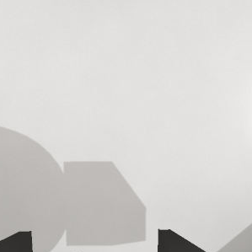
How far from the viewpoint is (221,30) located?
134mm

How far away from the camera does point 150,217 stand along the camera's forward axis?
5.92 inches

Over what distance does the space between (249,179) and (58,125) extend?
8.0cm

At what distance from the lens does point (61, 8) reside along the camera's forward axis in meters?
0.132

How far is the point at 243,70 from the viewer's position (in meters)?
0.138

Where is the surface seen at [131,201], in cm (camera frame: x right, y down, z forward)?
(0.2, 3.1, 14.9)

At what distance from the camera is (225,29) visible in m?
0.134

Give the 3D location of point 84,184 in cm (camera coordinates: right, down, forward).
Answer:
(-1.7, 2.4, 14.7)

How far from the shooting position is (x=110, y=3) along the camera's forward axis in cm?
13.2

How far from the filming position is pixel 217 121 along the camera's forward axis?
0.142 m

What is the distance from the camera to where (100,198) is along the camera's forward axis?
0.148m

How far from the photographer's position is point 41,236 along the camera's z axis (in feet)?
0.499

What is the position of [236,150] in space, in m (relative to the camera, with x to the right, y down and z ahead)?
(0.044, 0.010, 0.144)
